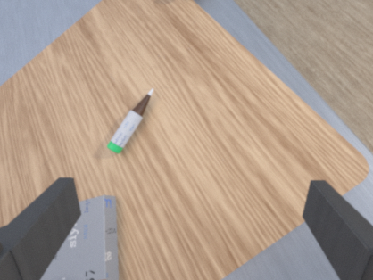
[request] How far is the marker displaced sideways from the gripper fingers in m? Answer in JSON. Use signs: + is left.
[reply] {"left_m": 0.073}
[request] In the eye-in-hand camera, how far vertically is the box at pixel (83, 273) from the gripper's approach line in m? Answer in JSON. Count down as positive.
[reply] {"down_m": 0.147}
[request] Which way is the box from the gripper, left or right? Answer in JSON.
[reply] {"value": "left"}
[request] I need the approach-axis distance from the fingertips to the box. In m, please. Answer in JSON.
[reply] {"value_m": 0.075}
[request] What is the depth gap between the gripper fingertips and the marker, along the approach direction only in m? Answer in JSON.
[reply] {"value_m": 0.171}
